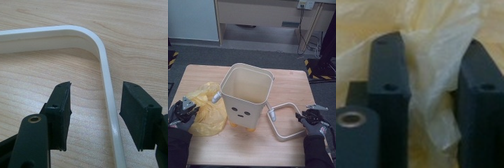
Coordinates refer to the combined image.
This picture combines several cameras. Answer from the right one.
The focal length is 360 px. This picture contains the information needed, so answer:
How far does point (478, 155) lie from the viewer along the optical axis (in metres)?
0.084

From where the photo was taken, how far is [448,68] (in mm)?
95

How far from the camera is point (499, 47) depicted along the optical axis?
171 mm

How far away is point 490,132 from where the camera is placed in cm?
8.3

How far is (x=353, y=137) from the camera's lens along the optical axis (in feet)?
0.220

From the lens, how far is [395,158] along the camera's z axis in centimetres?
8.0

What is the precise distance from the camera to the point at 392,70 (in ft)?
0.281

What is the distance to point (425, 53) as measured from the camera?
0.098 meters

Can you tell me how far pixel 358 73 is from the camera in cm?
10.6
